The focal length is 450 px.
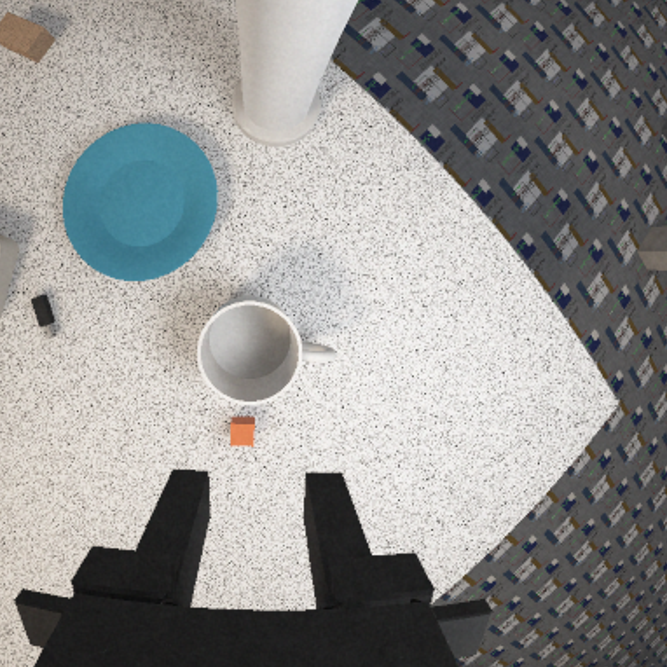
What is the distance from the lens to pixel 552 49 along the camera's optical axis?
46.96 inches

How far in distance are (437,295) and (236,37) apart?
1.173 feet

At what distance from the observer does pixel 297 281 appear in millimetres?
456

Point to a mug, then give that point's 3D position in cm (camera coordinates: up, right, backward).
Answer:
[254, 351], at (-1.9, -8.1, -45.4)

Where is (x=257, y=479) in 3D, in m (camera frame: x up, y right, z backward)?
(-0.163, -0.083, -0.479)

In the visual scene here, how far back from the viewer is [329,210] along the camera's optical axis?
1.481 feet

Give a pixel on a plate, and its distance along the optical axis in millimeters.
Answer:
(140, 201), 411 millimeters

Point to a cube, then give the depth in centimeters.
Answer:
[241, 432], 44.3 centimeters

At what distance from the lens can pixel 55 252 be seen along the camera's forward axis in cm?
40.4

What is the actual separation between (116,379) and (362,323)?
0.268 m

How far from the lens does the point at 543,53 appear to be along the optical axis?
46.81 inches

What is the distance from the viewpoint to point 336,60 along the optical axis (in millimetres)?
1085

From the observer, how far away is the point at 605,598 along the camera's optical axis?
1613 millimetres

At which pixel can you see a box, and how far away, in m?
(23, 37), 0.327 m

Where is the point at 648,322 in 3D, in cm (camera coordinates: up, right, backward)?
(4.8, 117.5, -140.0)

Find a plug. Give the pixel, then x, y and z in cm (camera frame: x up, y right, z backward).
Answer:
(44, 315), at (2.1, -29.6, -39.8)

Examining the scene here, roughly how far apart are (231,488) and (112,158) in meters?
0.378

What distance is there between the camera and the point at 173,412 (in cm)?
45.2
